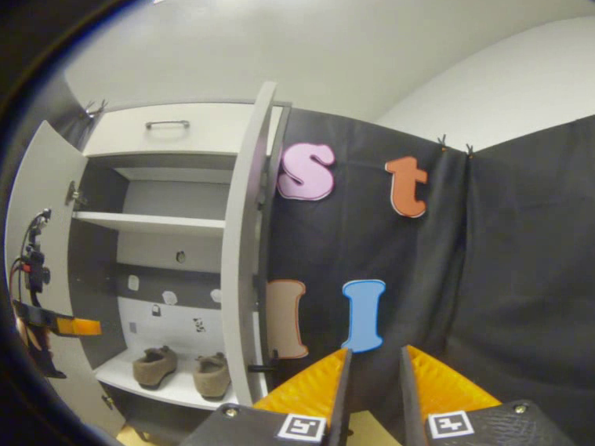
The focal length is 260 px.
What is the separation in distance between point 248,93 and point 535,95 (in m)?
2.180

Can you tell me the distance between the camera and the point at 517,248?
0.609 metres

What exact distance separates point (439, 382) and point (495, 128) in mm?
1535

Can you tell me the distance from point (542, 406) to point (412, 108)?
7.941 ft

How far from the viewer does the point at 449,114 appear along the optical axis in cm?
138.6

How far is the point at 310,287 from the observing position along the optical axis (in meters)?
0.808

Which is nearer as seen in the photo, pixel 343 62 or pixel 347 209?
pixel 347 209

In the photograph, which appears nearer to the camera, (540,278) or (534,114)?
(540,278)

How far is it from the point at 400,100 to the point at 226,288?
8.300 ft

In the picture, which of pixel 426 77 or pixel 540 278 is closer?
pixel 540 278

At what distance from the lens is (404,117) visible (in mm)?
1910

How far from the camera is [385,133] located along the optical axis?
950 mm

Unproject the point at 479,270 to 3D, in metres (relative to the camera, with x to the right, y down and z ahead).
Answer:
(0.681, 0.202, 0.756)

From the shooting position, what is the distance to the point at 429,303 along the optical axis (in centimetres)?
82.0

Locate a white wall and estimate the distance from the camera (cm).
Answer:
(538, 83), 70.0 cm

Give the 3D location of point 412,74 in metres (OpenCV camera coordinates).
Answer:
(0.854, -1.517, 1.681)

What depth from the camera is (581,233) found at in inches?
14.87

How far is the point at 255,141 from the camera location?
255mm
